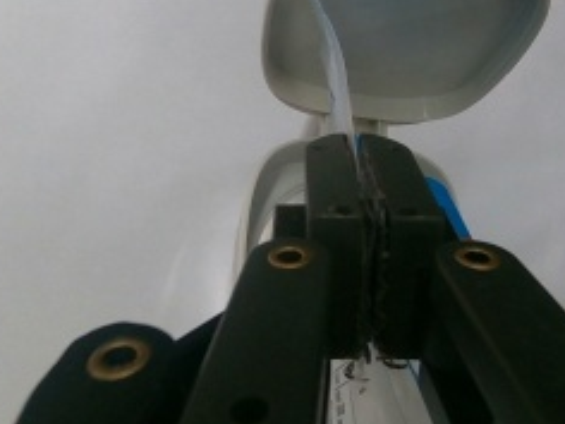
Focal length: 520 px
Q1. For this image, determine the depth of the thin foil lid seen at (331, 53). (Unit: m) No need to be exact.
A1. 0.15m

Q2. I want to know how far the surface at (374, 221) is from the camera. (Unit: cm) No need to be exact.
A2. 9cm

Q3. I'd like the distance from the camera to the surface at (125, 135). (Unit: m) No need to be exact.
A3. 0.28m

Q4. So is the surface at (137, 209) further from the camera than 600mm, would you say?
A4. No

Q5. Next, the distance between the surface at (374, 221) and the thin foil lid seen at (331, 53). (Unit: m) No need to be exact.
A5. 0.08m

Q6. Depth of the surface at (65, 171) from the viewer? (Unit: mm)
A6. 272mm

